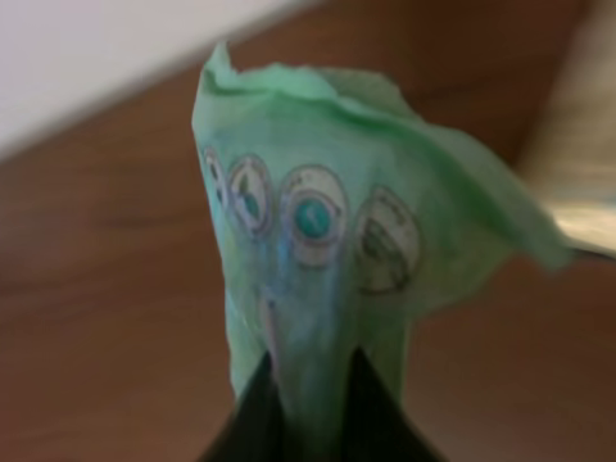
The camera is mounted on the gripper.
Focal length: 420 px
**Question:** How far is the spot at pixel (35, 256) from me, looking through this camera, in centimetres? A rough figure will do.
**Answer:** That's 34 cm.

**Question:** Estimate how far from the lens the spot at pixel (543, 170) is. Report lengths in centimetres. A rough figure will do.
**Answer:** The camera is 23 cm from the spot at pixel (543, 170).

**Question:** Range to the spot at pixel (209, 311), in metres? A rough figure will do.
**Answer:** Around 0.29 m.

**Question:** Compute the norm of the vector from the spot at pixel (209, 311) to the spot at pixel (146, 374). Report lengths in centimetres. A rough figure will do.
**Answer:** roughly 7 cm

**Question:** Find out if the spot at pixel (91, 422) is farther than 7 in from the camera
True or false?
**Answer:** True

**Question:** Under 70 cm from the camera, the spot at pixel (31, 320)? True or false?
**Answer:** True

